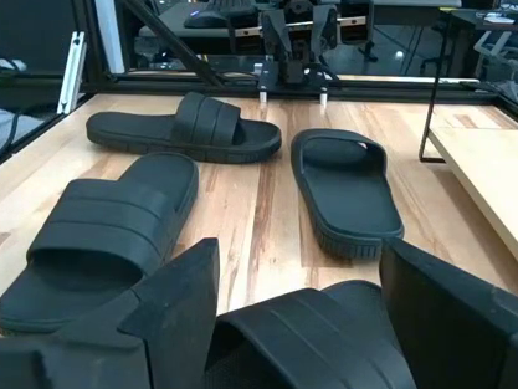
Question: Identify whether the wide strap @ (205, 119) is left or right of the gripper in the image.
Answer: It's left for the wide strap @ (205, 119).

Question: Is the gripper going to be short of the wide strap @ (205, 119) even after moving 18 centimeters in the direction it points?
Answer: yes

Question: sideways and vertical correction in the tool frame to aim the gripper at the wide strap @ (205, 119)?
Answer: Move the gripper 8.7 centimeters left and 4.3 centimeters down.

